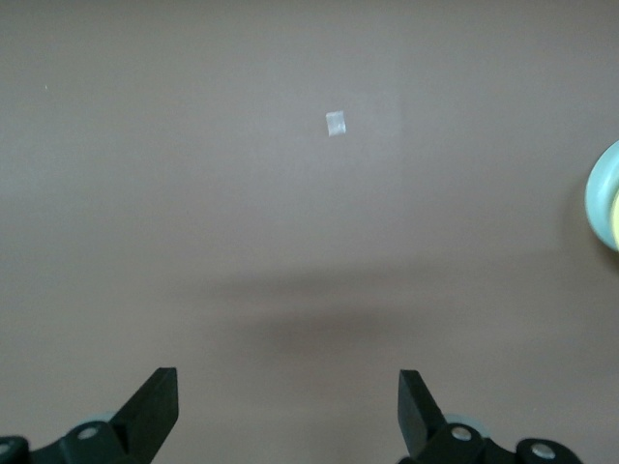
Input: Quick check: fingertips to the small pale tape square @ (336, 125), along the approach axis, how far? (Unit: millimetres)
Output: About 383mm.
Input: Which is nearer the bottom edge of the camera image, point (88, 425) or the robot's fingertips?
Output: Point (88, 425).
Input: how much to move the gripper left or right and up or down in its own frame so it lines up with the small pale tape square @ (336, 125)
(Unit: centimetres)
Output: 4cm right, 19cm up.
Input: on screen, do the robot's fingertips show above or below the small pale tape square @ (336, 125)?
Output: Below.
